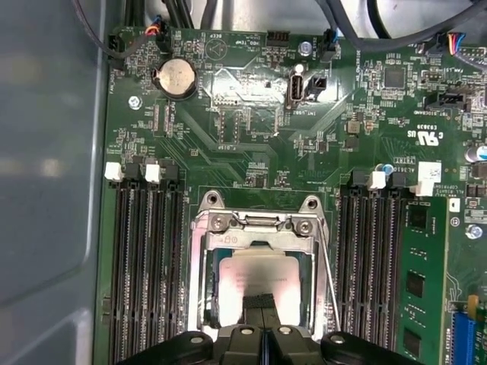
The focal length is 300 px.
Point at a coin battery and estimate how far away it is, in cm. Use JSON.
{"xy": [173, 76], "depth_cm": 16.5}
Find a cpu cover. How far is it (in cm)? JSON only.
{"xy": [259, 229], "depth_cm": 16.3}
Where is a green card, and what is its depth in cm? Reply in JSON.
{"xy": [420, 282], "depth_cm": 14.8}
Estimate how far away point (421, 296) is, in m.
0.147
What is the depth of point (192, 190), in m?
0.169
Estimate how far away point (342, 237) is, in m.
0.167
